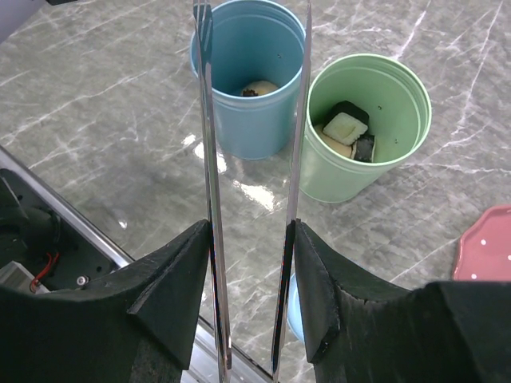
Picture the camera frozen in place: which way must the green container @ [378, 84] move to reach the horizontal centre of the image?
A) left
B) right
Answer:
A) left
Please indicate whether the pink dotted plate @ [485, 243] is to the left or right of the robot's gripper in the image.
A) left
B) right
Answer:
B) right
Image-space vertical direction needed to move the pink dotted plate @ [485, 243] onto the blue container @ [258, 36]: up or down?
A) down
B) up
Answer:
B) up
